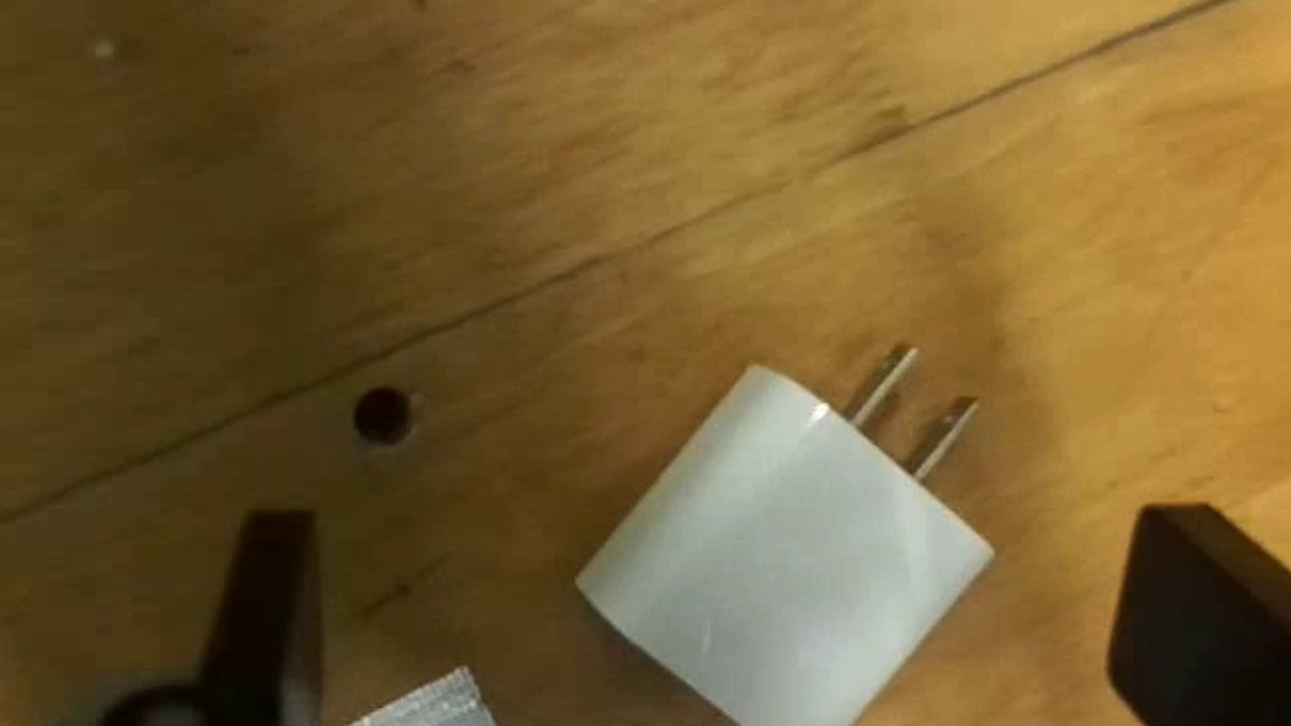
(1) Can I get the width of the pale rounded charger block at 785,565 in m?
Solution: I'd put it at 0.049 m.
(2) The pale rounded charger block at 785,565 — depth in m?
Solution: 0.225 m, roughly.
